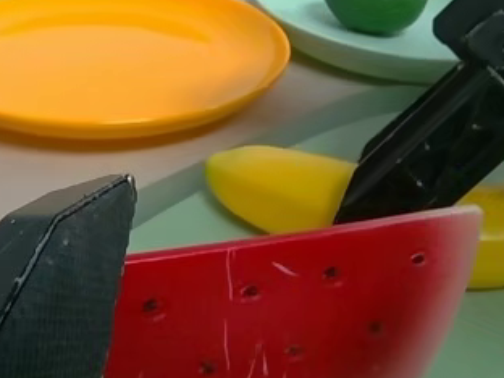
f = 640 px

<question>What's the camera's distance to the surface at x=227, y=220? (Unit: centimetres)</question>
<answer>24.0</answer>
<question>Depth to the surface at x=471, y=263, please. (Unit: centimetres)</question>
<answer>15.2</answer>
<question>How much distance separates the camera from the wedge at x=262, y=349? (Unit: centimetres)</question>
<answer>13.4</answer>
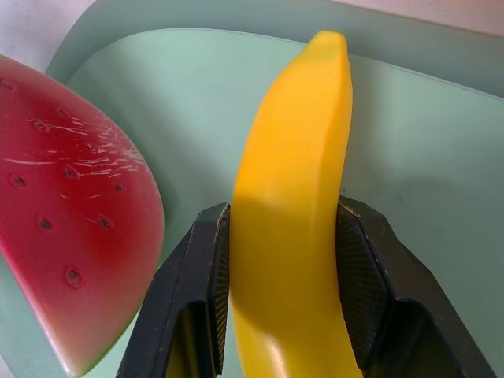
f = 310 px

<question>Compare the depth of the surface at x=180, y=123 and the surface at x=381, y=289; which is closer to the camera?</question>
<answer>surface at x=381, y=289</answer>
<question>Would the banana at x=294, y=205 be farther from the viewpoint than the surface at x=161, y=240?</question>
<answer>no</answer>
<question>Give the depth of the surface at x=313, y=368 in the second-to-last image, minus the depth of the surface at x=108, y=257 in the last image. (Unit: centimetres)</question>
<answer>4.8</answer>
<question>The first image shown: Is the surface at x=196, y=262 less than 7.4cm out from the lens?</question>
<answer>no</answer>
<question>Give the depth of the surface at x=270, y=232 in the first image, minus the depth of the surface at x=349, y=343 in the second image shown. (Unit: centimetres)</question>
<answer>15.2</answer>
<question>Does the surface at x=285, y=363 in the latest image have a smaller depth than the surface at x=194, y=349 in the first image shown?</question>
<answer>yes</answer>
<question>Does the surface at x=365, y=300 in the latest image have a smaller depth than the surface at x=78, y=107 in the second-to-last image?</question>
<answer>yes</answer>
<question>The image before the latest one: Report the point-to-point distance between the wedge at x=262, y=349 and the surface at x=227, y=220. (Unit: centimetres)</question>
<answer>10.9</answer>
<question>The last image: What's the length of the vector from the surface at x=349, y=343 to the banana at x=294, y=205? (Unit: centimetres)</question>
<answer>3.9</answer>
